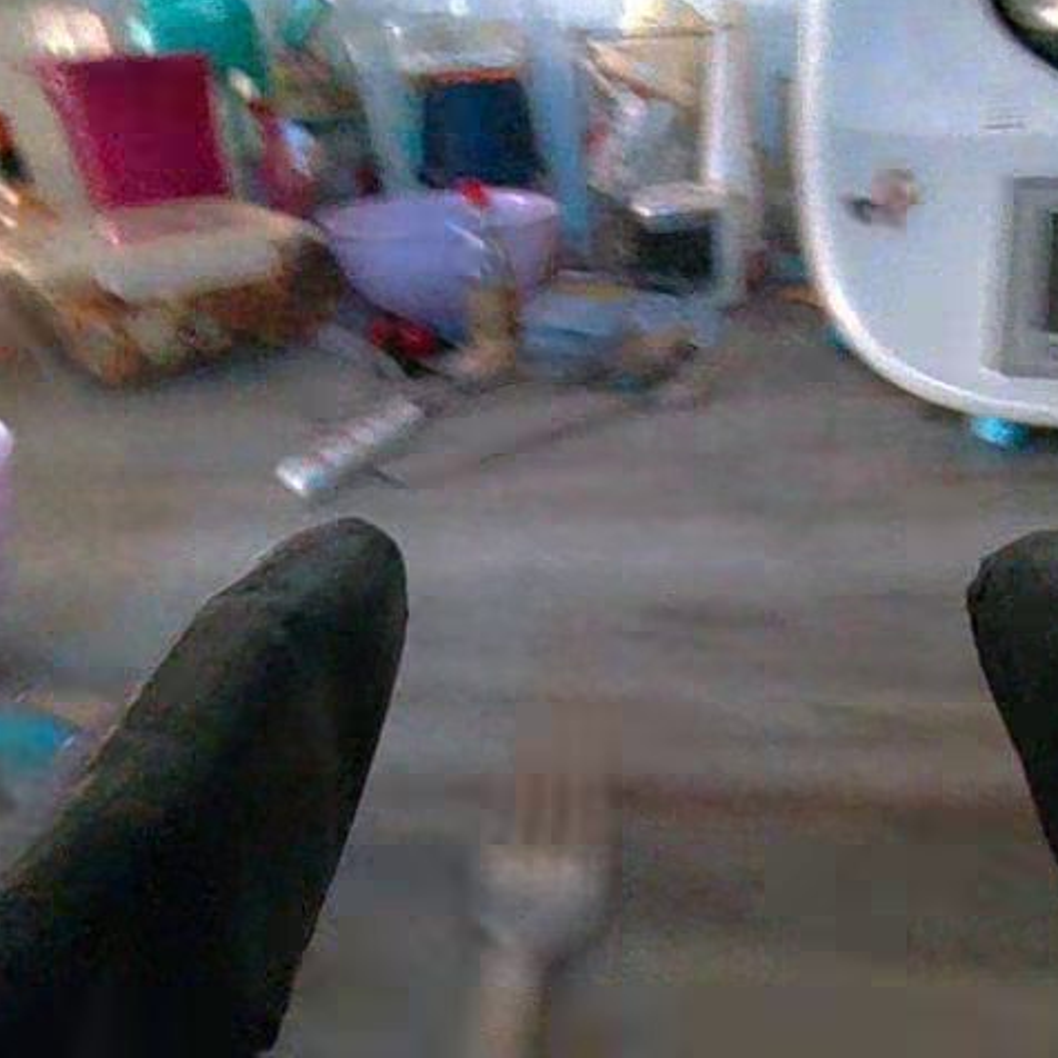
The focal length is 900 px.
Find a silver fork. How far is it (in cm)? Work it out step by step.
Location: (545, 856)
Endpoints: (477, 880), (606, 887)
Size in pixels = √((606 − 477)² + (887 − 880)²) = 129 px
Physical size ≈ 2.5 cm
Distance from the camera = focal length × physical size / size in pixels = 900 × 2.5 / 129 = 17.4 cm
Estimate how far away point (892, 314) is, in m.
0.34
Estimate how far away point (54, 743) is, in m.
0.19
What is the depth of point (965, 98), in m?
0.36
